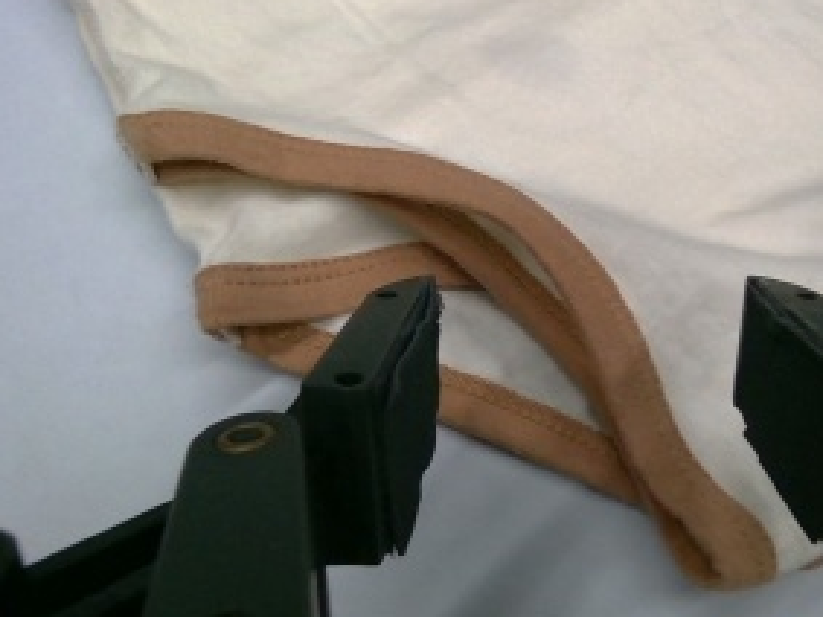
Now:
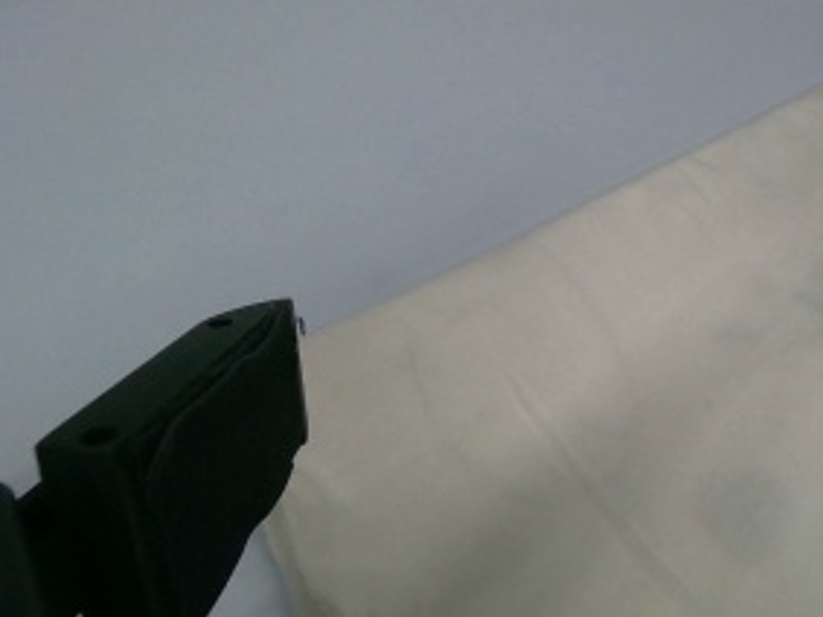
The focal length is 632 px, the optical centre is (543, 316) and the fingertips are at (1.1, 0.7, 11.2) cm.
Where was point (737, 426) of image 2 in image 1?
[537, 13]
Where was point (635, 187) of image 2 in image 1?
out of view
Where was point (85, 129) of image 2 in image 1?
out of view
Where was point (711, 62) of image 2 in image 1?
out of view
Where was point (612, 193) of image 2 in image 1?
out of view
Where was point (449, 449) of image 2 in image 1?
[263, 16]
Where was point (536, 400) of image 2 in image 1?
out of view
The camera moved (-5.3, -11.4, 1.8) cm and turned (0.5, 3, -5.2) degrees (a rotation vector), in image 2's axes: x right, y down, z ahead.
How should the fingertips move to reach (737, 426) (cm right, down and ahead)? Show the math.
Match in image 1: (537, 13)
Lens distortion: small
With the camera's turn undone = (537, 13) rotated by (-0.5, -3, 5.2) degrees = (531, 19)
Disparity in y = 19 - 426 = -407 px
Pixels from centre = 19 - 316 = -297 px
Depth = (focal length × move down - pixels from centre × move ahead) / disparity = (632 × (-11.4) - (-297) × 1.8) / (-407) = (-7204.8 - (-534.6)) / (-407) = -6670.2 / (-407) = 16.4 cm
Right of the camera = (x - centre x) × depth / focal length = (737 - 543) × 16.4 / 632 = 5.0 cm
Down from the camera = (y - centre y) × depth / focal length = (426 - 316) × 16.4 / 632 = 2.9 cm
Offset = (right, down, depth) - fingertips = (5.0, 2.9, 16.4) - (1.1, 0.7, 11.2) = (3.9, 2.2, 5.2) cm
Between the fingers? no
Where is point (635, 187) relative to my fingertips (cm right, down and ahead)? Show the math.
Match in image 1: out of view, so can't triangulate
Estimated depth ≈ 19.4 cm
Right of the camera = (x - centre x) × depth / focal length = (635 - 543) × 19.4 / 632 = 2.8 cm
Down from the camera = (y - centre y) × depth / focal length = (187 - 316) × 19.4 / 632 = -4.0 cm
Offset = (right, down, depth) - fingertips = (2.8, -4.0, 19.4) - (1.1, 0.7, 11.2) = (1.7, -4.7, 8.2) cm
Between the fingers? no
